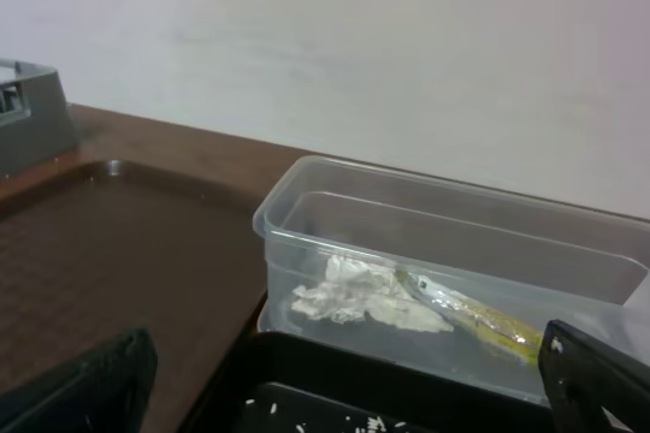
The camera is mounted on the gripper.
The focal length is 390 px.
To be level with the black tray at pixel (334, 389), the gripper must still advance 11.4 centimeters.
